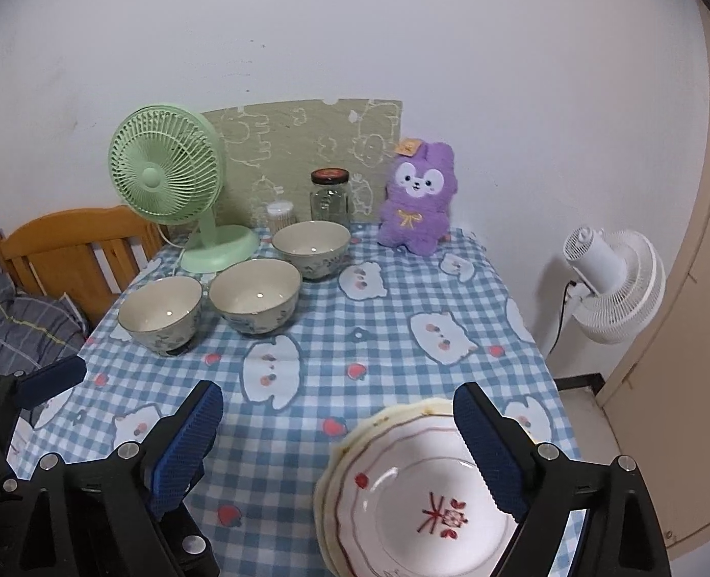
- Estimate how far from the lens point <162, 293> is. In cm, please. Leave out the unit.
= 40.0
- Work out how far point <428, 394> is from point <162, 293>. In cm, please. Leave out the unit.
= 39.0
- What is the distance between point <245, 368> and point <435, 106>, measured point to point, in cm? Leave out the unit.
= 58.0
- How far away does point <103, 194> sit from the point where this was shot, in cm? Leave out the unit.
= 59.9
